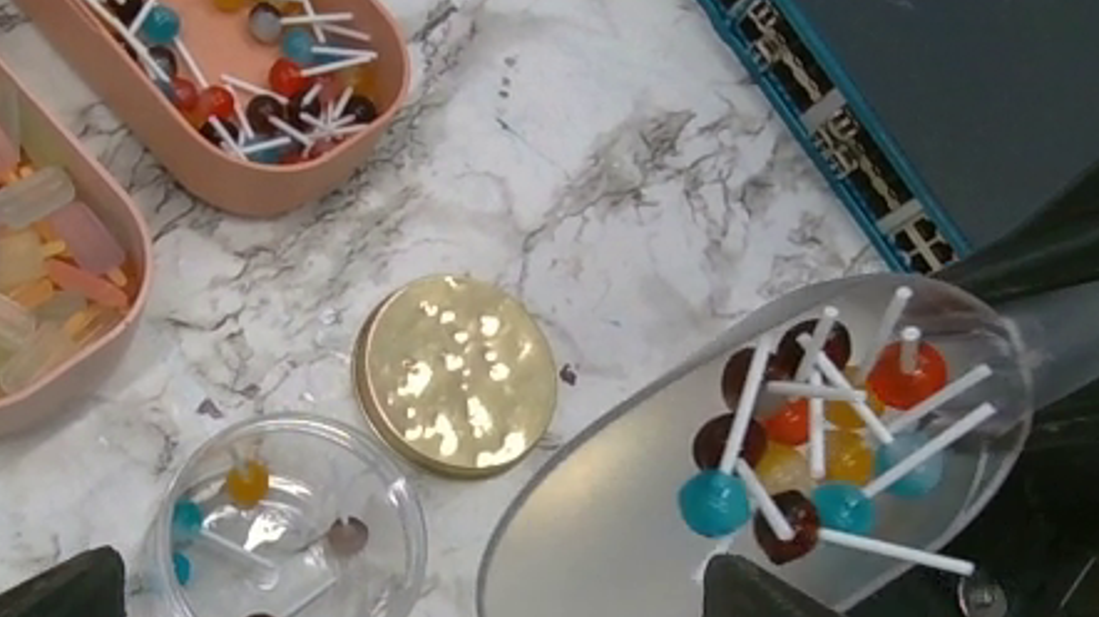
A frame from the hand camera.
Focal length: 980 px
required jaw opening for the gold lid seen at (x=456, y=371): 8.2 centimeters
